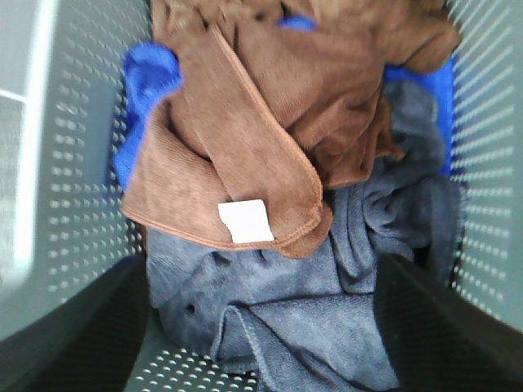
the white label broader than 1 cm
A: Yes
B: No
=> A: Yes
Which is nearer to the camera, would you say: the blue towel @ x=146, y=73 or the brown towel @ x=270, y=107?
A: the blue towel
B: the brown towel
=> B: the brown towel
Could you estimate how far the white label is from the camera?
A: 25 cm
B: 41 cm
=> A: 25 cm
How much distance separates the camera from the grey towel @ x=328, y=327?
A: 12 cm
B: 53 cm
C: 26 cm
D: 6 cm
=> C: 26 cm
